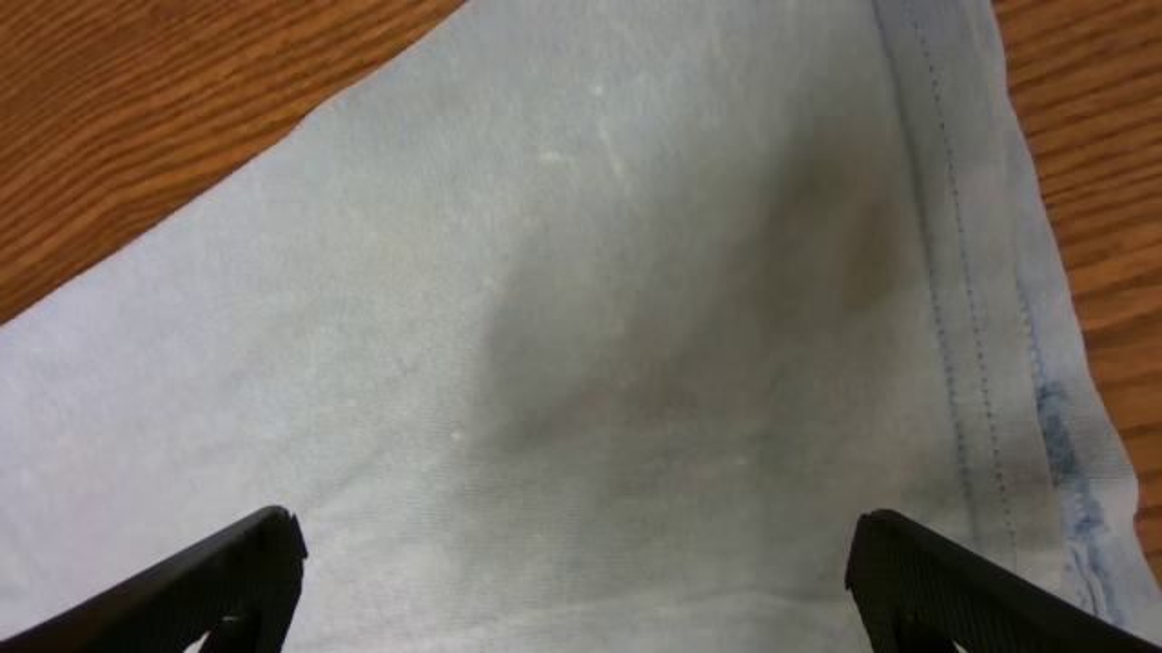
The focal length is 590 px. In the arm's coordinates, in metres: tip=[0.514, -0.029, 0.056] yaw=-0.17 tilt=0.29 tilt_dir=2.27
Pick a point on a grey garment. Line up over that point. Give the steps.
Grey garment: at (610, 314)
Spot straight below the gripper: (627, 407)
Gap right in the picture ≈ -0.005 m
Gap up in the picture ≈ 0.024 m
Picture right, in the arm's axes = (cos(yaw), sin(yaw)) = (cos(-0.17), sin(-0.17)) = (0.986, -0.169)
Picture up, in the arm's axes = (-sin(yaw), cos(yaw)) = (0.169, 0.986)
Move = gap right · picture right + gap up · picture up = -0.005 · (0.986, -0.169) + 0.024 · (0.169, 0.986) = (-0.001, 0.025) m
Goal = tip + move = (0.514, -0.029) + (-0.001, 0.025) = (0.513, -0.004) m
Length of the move = √((-0.001)² + 0.025²) = 0.025 m
Lined up before moving (within 0.02 m)? 0.025 ≥ 0.02, so no
